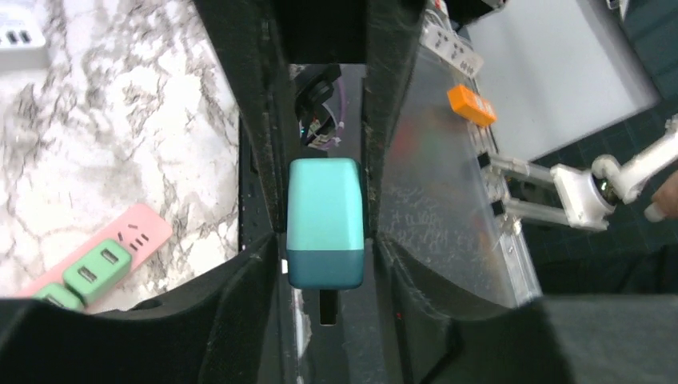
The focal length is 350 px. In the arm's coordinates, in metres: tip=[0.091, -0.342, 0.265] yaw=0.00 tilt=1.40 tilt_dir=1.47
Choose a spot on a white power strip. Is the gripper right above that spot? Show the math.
White power strip: at (24, 55)
Going straight down, the gripper lands at: (325, 239)
Offset right in the picture ≈ -0.207 m
Offset up in the picture ≈ 0.222 m
Picture right, in the arm's axes = (cos(yaw), sin(yaw)) = (cos(0.00), sin(0.00)) = (1.000, 0.000)
Picture up, in the arm's axes = (-sin(yaw), cos(yaw)) = (0.000, 1.000)
Move = offset right × picture right + offset up × picture up = -0.207 × (1.000, 0.000) + 0.222 × (0.000, 1.000) = (-0.207, 0.222) m
New position = tip + move = (0.091, -0.342) + (-0.207, 0.222) = (-0.116, -0.120) m
Distance to move = √((-0.207)² + 0.222²) = 0.304 m
Lined up (within 0.02 m)? 0.304 ≥ 0.02, so no
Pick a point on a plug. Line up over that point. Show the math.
Plug: at (102, 267)
Going straight down, the gripper lands at: (325, 239)
Offset right in the picture ≈ -0.088 m
Offset up in the picture ≈ 0.020 m (measured parallel to the ground, though from here the point appears below the landing spot)
Picture right, in the arm's axes = (cos(yaw), sin(yaw)) = (cos(0.00), sin(0.00)) = (1.000, 0.000)
Picture up, in the arm's axes = (-sin(yaw), cos(yaw)) = (0.000, 1.000)
Move = offset right × picture right + offset up × picture up = -0.088 × (1.000, 0.000) + 0.020 × (0.000, 1.000) = (-0.088, 0.020) m
New position = tip + move = (0.091, -0.342) + (-0.088, 0.020) = (0.003, -0.322) m
Distance to move = √((-0.088)² + 0.020²) = 0.090 m
Lined up before the move (within 0.02 m)? 0.090 ≥ 0.02, so no
